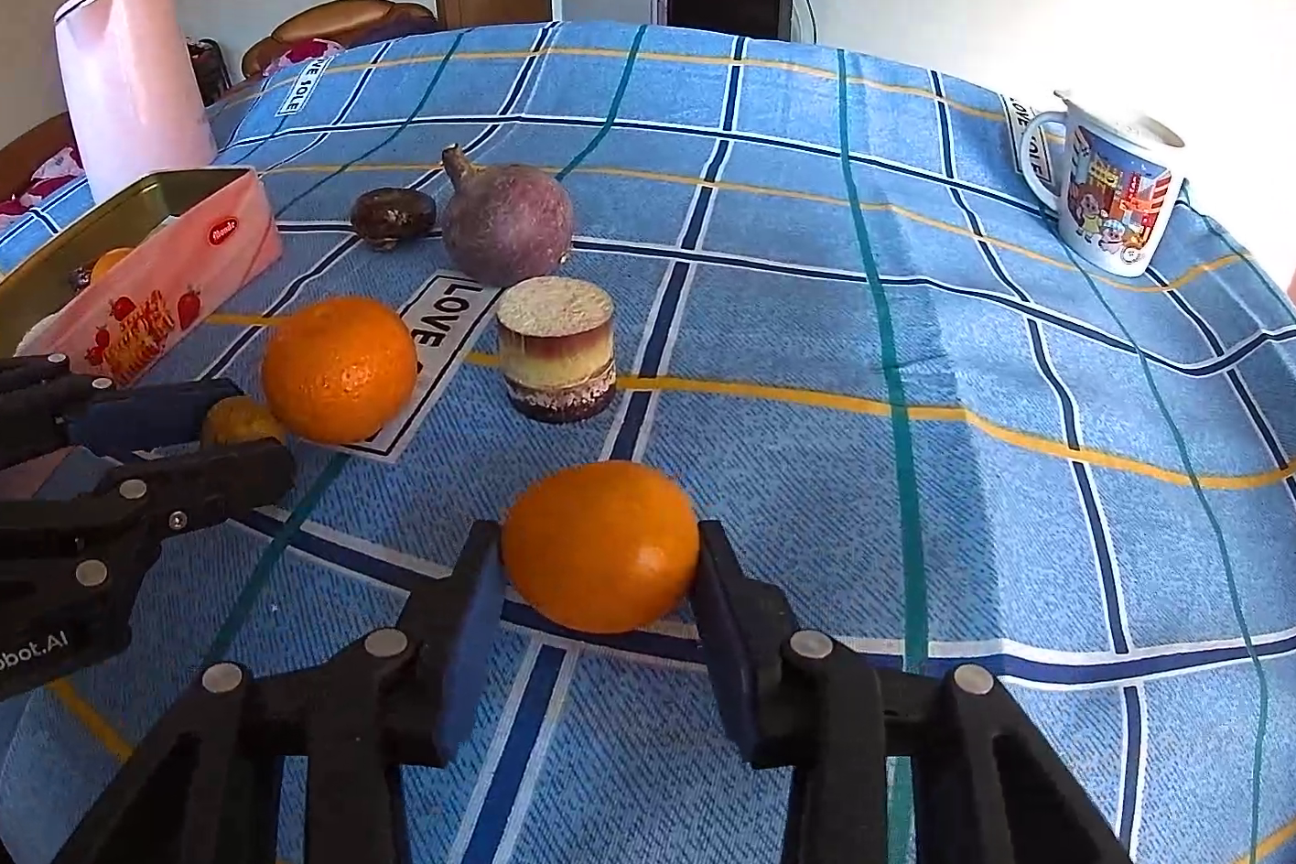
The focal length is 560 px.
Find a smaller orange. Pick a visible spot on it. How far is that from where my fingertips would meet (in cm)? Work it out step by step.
Where the fingertips would meet: at (597, 545), depth: about 12.9 cm
Smaller orange: at (600, 539), depth: about 9.8 cm
Ahead = object depth - fingertip depth = 9.8 - 12.9 = -3.1 cm
Right of the fingertips: about 0.0 cm
Down from the fingertips: about -1.0 cm
Straight-line distance = sqrt(ahead^2 + right^2 + down^2) = sqrt((-3.1)^2 + 0.0^2 + (-1.0)^2) = 3.3 cm
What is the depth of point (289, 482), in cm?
13.4
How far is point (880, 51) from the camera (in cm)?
111.8
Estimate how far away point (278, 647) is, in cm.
10.7
